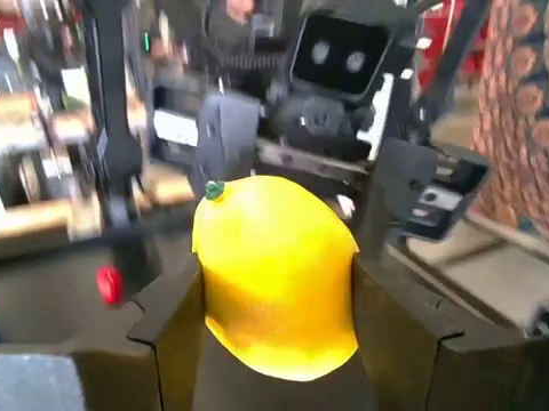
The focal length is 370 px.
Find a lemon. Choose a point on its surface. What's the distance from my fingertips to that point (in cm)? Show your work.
Where the fingertips would meet: at (278, 273), depth ≈ 11.0 cm
Lemon: at (276, 247), depth ≈ 9.2 cm
Forward = object depth − fingertip depth = 9.2 − 11.0 = -1.8 cm
Right of the fingertips ≈ -0.2 cm
Down from the fingertips ≈ -1.0 cm
Straight-line distance = √(forward² + right² + down²) = √((-1.8)² + (-0.2)² + (-1.0)²) = 2.1 cm
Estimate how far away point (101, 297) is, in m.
0.453
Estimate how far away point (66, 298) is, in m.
0.453
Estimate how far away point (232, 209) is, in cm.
9.8
